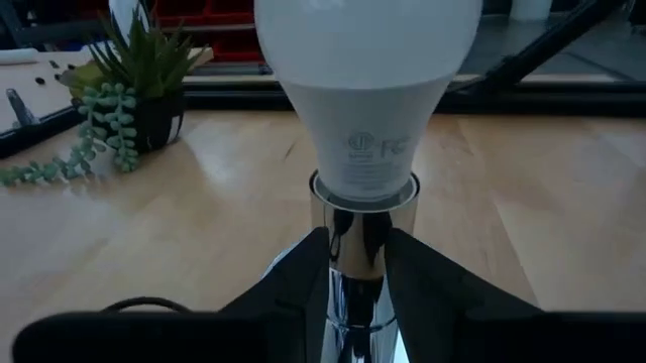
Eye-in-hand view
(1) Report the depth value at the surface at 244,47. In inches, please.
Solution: 106.5 in.
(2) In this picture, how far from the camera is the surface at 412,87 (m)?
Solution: 0.069 m.
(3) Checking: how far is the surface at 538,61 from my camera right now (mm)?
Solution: 344 mm.
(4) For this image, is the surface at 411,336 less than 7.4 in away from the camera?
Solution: Yes.
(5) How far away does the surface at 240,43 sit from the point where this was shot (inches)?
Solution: 105.9 in.
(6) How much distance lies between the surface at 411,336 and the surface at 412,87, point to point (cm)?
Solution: 5.9 cm.
